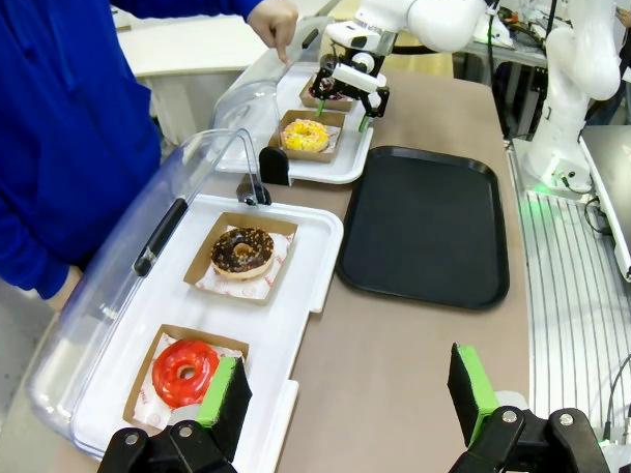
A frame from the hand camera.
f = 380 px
Camera-to-red donut near (185, 371) range? Answer: 42 centimeters
How far into the scene is the yellow donut near (307, 136), counting from the camera? Answer: 73 centimeters
does the surface at (474, 156) sit closer to the lens than the surface at (381, 290) does Answer: nope
